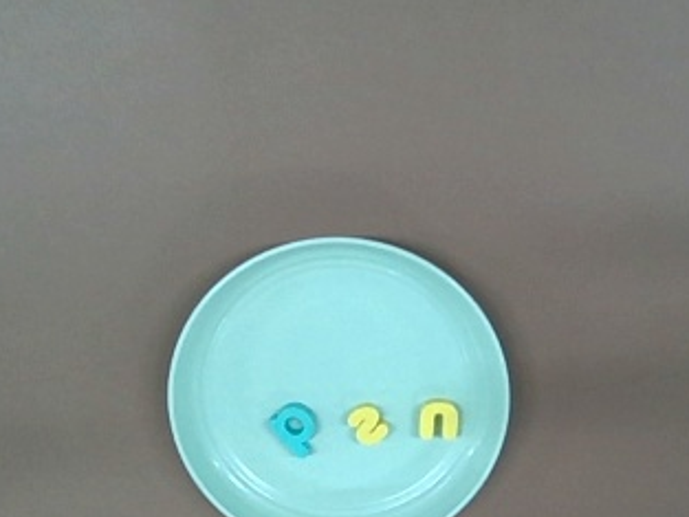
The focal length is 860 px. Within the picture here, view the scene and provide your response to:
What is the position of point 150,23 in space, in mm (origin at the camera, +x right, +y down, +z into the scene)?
(-103, -126, 483)

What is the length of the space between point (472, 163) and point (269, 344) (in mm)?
158

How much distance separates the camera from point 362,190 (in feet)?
1.620

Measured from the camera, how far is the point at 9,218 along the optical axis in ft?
1.666

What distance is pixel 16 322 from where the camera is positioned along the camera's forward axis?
0.519m

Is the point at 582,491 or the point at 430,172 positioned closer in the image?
the point at 430,172

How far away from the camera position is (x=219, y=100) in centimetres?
48.8

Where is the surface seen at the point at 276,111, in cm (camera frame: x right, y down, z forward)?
(-3.7, -8.1, 48.8)

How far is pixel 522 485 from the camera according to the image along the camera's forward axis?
523mm

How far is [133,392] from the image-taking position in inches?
20.63

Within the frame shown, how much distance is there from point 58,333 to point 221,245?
11.3cm

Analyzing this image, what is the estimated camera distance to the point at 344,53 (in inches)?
18.92

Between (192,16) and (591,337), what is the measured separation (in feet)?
0.952

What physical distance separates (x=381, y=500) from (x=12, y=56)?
332mm

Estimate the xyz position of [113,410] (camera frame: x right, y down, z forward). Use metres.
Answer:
(-0.141, 0.094, 0.527)

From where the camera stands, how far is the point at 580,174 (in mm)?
486

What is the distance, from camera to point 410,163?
1.606 feet

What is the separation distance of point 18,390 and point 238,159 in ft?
0.647

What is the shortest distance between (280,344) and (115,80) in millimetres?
173
